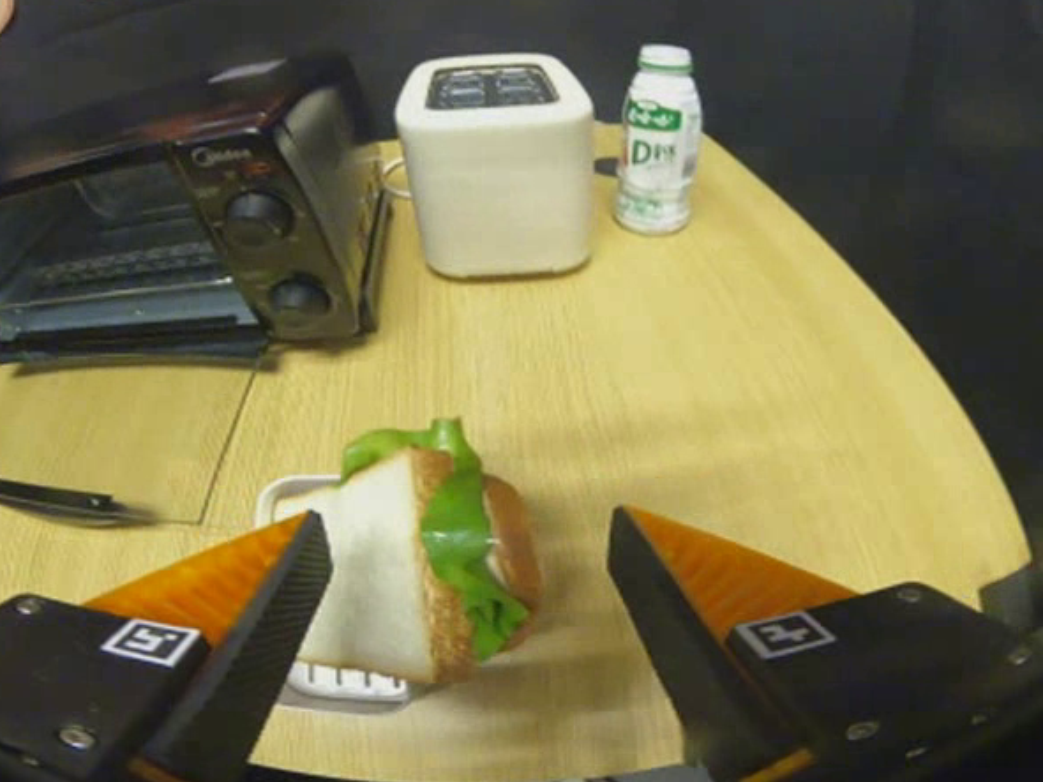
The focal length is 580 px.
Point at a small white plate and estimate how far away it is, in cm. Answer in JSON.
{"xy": [345, 680], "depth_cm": 21.9}
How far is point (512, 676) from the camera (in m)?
0.219
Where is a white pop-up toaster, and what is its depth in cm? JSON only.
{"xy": [498, 166], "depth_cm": 33.1}
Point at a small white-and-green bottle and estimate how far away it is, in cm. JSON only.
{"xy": [659, 140], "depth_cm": 37.3}
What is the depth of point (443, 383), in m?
0.342
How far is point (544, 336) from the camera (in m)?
0.360
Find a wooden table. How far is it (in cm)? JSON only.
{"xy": [736, 408], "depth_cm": 30.8}
